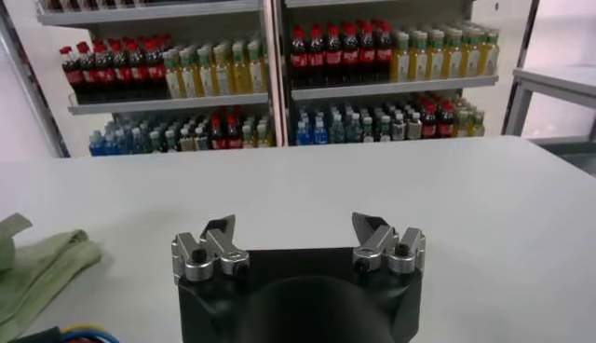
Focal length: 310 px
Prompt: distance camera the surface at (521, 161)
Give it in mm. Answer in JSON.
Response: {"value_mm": 457}

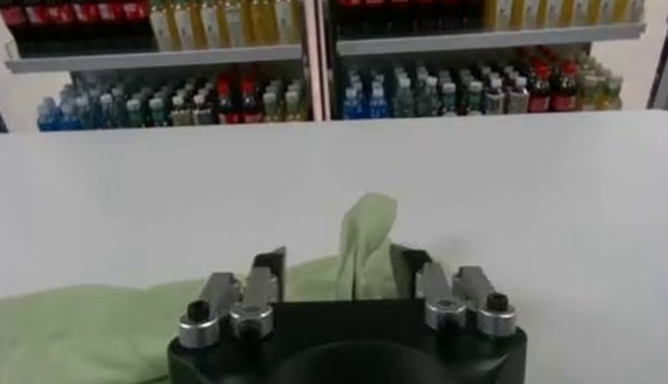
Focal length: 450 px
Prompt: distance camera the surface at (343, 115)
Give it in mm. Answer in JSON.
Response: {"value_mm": 1377}

